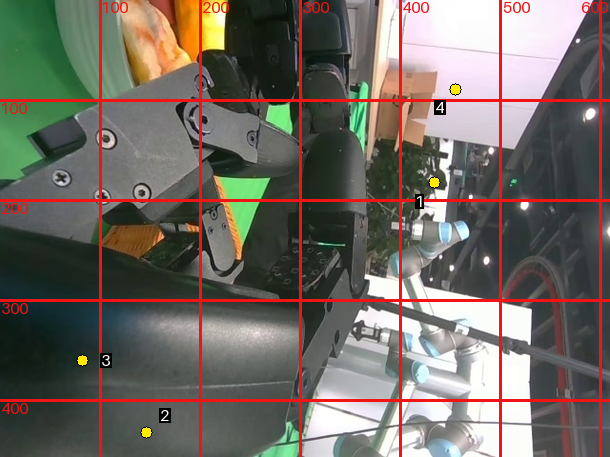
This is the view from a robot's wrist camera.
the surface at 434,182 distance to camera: 428.8 centimeters
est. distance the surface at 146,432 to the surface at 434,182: 450.0 centimeters
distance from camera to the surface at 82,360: 6.4 centimeters
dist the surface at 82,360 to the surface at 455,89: 259.3 centimeters
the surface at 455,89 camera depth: 230.6 centimeters
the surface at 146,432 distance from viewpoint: 7.2 centimeters
